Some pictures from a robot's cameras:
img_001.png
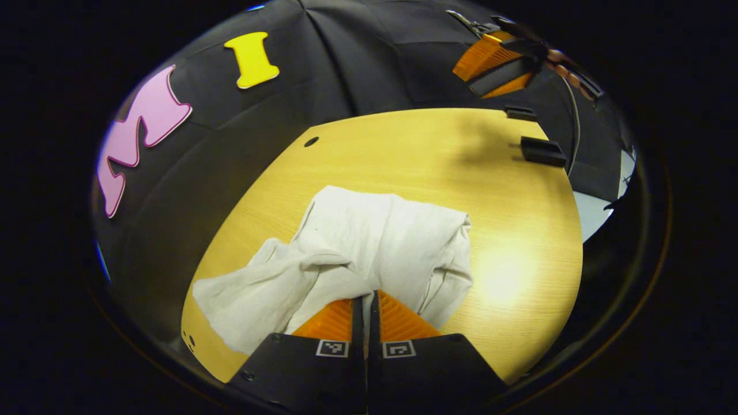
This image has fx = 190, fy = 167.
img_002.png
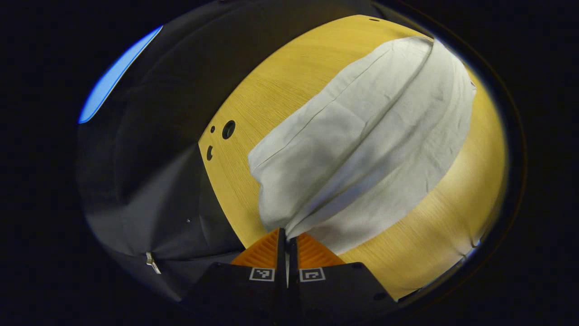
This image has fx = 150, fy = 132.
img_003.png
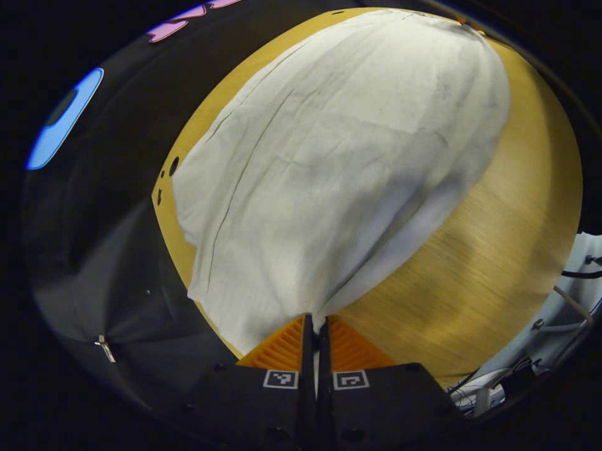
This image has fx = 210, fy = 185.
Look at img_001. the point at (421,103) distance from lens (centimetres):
60.5
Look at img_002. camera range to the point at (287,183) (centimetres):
18.4
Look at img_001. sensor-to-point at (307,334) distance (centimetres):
6.5
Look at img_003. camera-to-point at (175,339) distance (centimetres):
42.9
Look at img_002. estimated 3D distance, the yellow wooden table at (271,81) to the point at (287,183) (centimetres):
28.8
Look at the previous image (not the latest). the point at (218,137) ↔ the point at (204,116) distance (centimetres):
11.3
